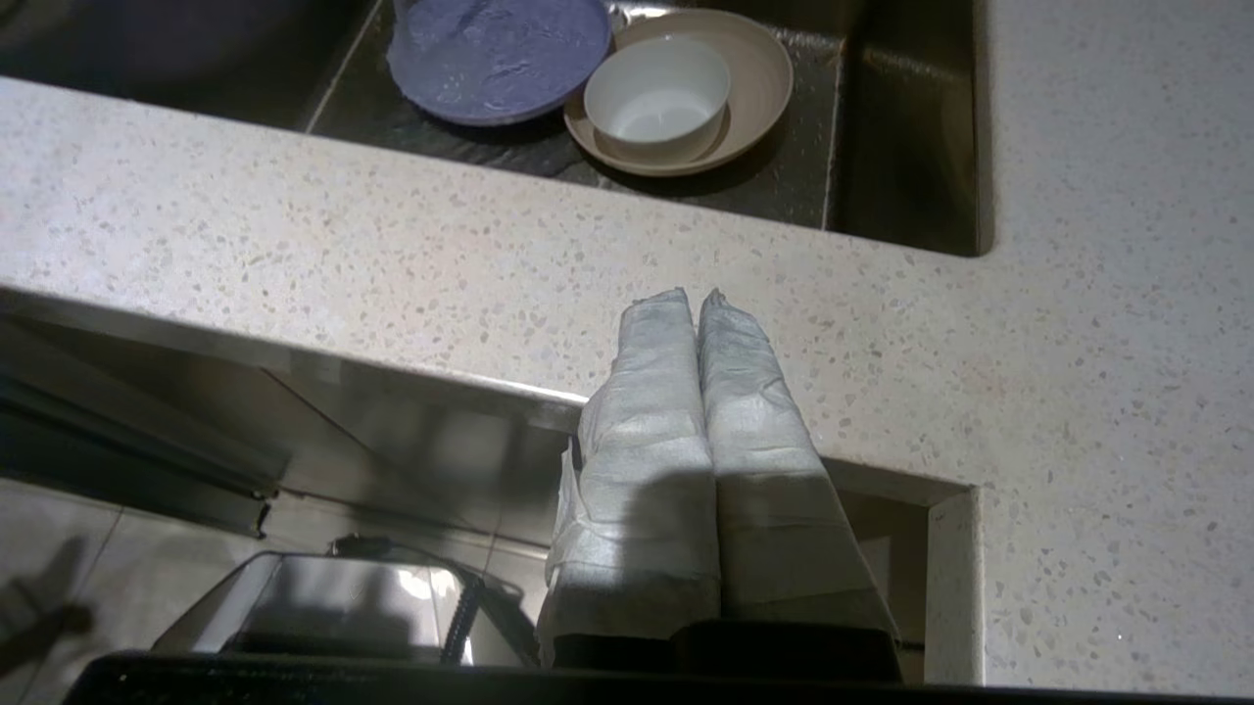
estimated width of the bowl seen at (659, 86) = 12.2cm
